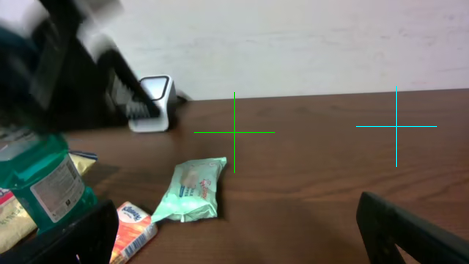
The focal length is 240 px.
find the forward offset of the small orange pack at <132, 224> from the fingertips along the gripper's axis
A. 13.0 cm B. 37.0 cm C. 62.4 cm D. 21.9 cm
A.
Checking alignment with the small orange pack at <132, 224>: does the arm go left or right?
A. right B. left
B.
